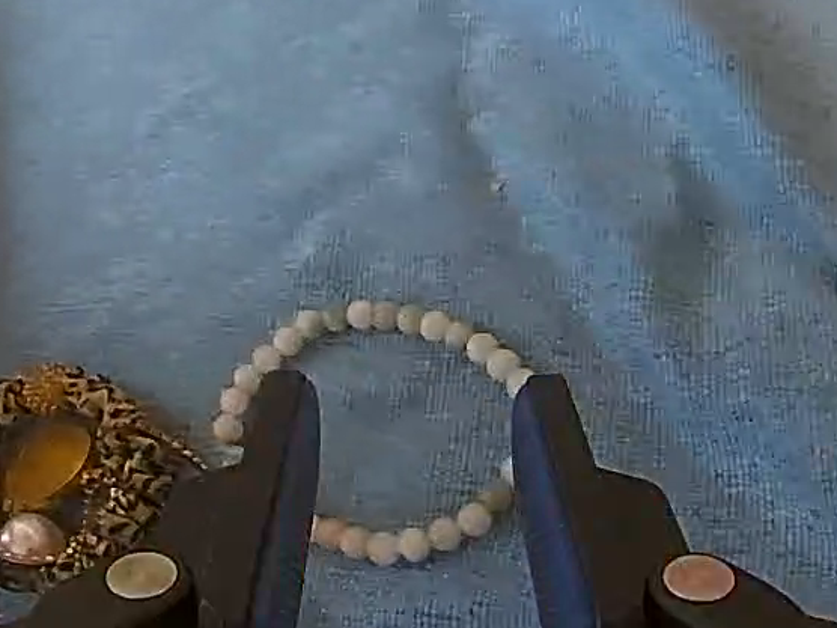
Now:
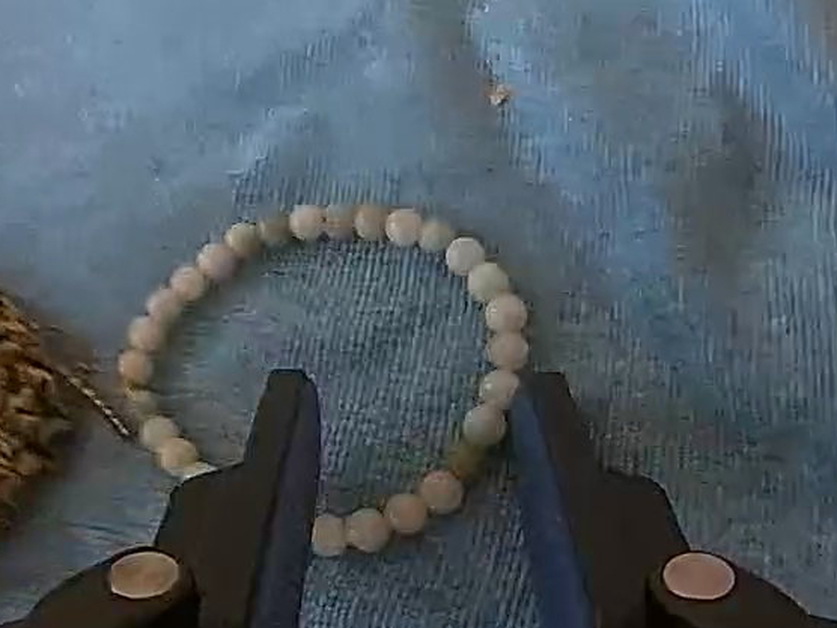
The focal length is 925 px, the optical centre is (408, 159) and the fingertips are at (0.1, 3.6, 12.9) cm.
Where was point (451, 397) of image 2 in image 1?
[473, 427]
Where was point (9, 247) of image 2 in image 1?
[112, 346]
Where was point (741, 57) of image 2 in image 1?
[692, 130]
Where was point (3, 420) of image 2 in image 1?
[120, 481]
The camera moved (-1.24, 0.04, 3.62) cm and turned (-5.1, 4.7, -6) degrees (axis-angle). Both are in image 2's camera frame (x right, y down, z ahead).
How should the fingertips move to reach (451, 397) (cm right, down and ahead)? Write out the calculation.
In image 1: (473, 427)
Lens distortion: small
With the camera's turn undone = (473, 427) rotated by (5.1, -4.7, 6) degrees = (373, 341)
Parallax in x = 373 - 451 = -78 px
Pixels from centre = 373 - 408 = -35 px
Depth = (focal length × move right - pixels from centre × move ahead) / parallax = (925 × (-1.24) - (-35) × 3.62) / (-78) = (-1147 - (-126.7)) / (-78) = -1020.3 / (-78) = 13.1 cm
Right of the camera = (x - centre x) × depth / focal length = (451 - 408) × 13.1 / 925 = 0.6 cm
Down from the camera = (y - centre y) × depth / focal length = (397 - 159) × 13.1 / 925 = 3.4 cm
From the fingertips = (right, down, depth) - fingertips = (0.6, 3.4, 13.1) - (0.1, 3.6, 12.9) = (0.5, -0.2, 0.2) cm
Between the fingers? yes
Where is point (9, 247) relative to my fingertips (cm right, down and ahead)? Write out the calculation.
In image 1: (112, 346)
Lens distortion: too large to triangulate
Depth ≈ 17.0 cm
Right of the camera ≈ -7.9 cm
Down from the camera ≈ 1.7 cm
From the fingertips = (right, down, depth) - fingertips = (-7.9, 1.7, 17.0) - (0.1, 3.6, 12.9) = (-8.0, -1.9, 4.1) cm
Between the fingers? no
